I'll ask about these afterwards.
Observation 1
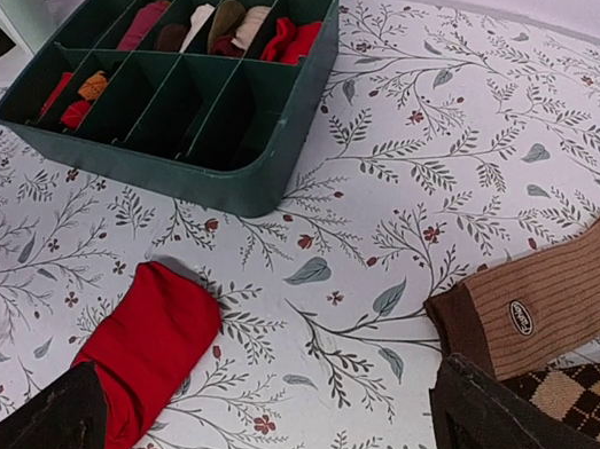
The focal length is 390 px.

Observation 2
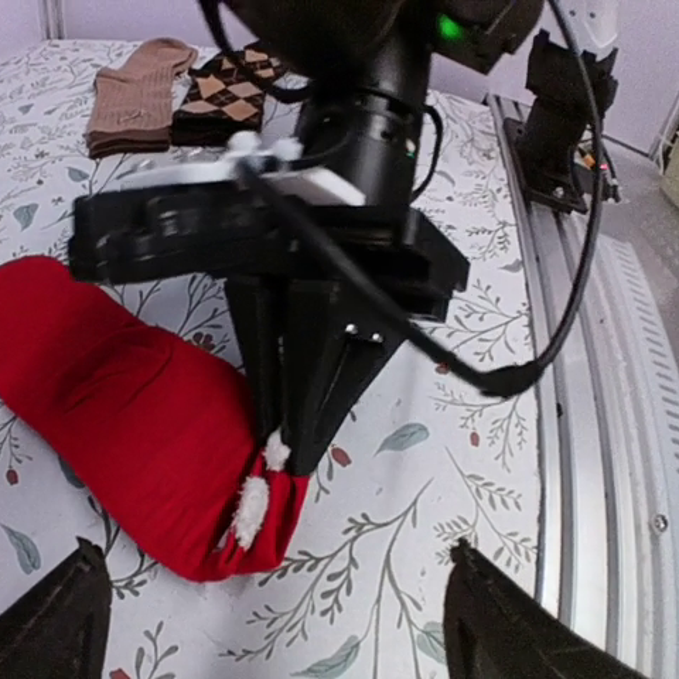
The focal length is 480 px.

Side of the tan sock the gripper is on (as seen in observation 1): left
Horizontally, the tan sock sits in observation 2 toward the left.
